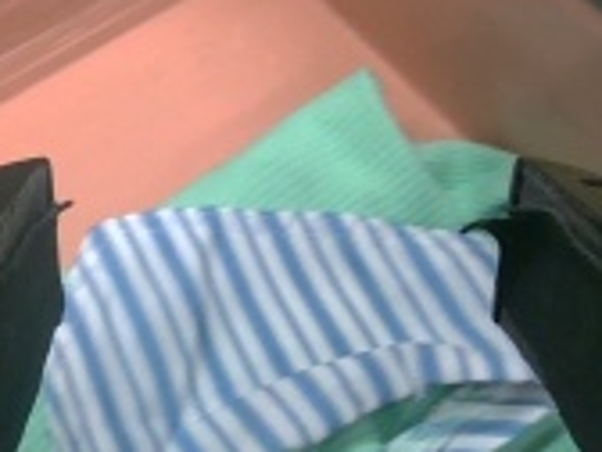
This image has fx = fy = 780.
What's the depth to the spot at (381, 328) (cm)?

20.9cm

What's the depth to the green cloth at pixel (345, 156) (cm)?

23.5cm

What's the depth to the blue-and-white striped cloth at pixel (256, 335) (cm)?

21.0cm

